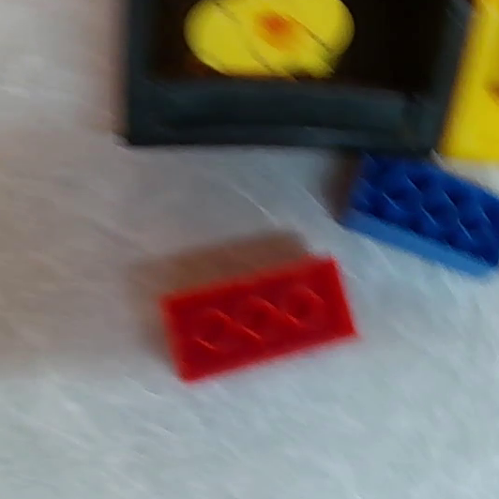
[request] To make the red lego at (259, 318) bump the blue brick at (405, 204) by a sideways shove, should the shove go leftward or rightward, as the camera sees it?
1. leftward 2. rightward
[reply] 2. rightward
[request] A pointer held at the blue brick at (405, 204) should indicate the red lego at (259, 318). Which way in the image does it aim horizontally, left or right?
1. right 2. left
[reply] 2. left
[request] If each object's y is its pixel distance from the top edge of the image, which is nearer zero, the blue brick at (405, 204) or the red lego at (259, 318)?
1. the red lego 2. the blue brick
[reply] 2. the blue brick
